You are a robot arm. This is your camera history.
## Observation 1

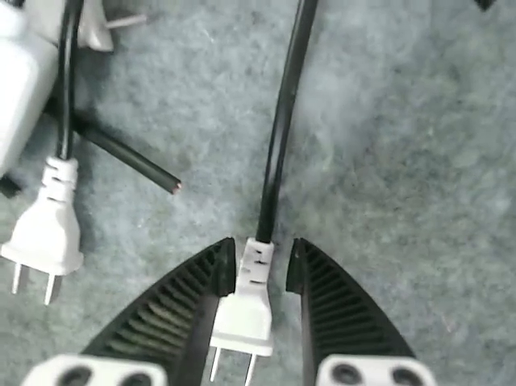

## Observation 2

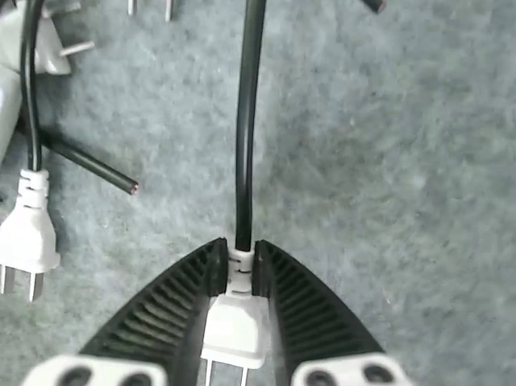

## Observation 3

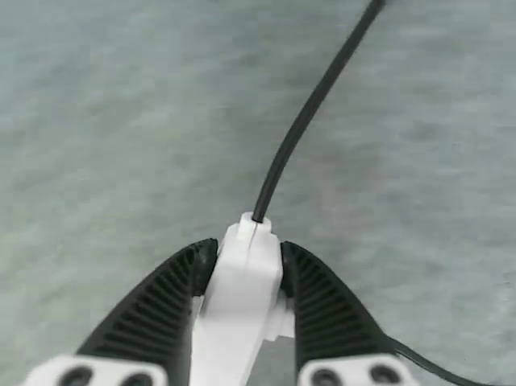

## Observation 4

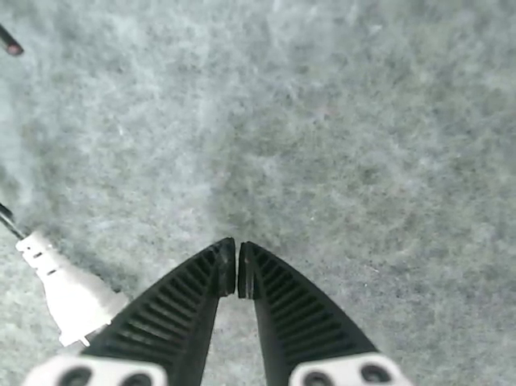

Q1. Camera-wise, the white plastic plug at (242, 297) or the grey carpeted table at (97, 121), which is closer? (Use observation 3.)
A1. The white plastic plug.

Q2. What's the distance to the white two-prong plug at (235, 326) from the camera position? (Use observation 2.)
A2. Approx. 5.1 in.

